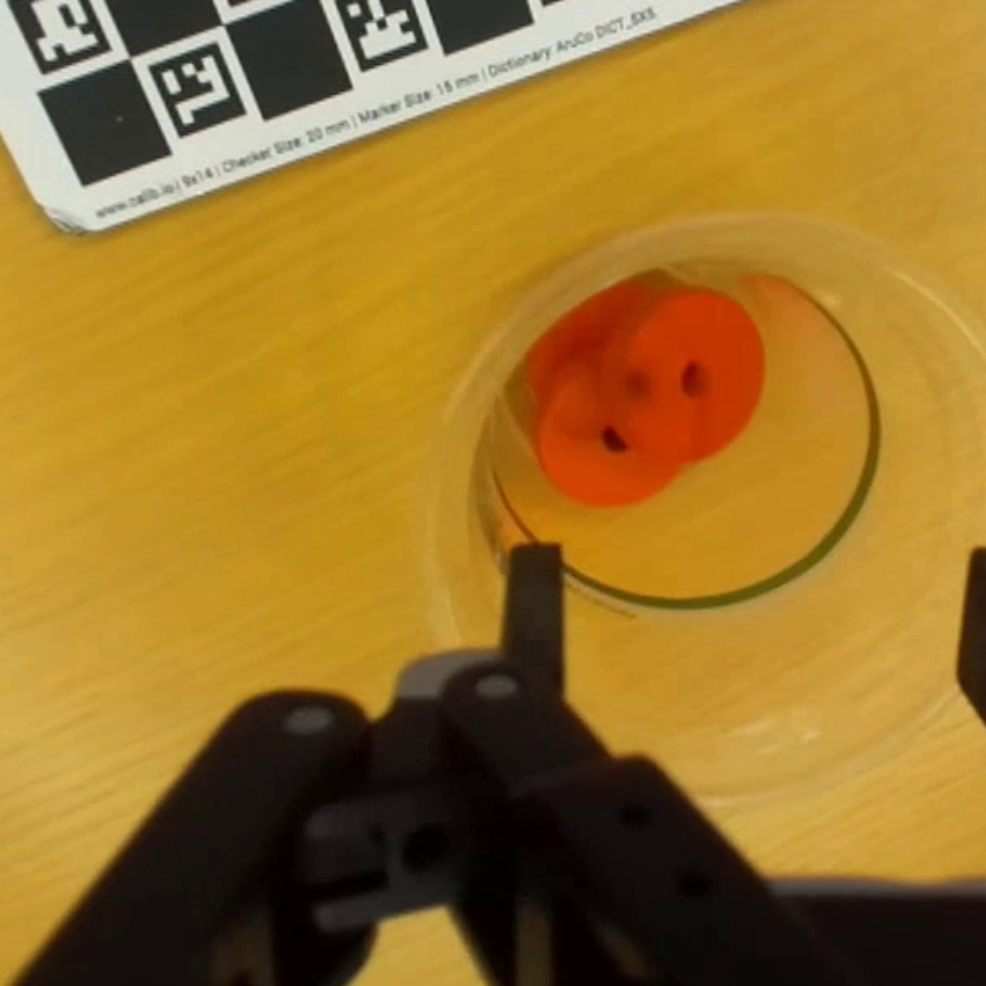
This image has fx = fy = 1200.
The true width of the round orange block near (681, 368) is 1.5 in.
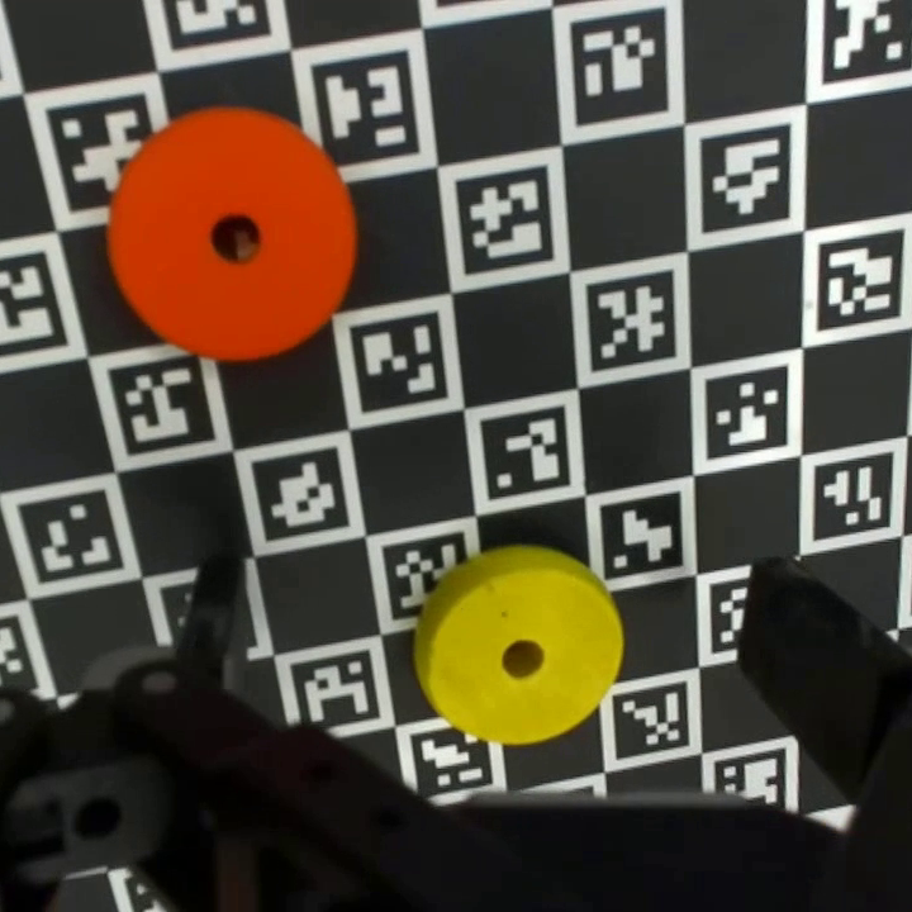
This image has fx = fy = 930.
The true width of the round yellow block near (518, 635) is 1.4 in.
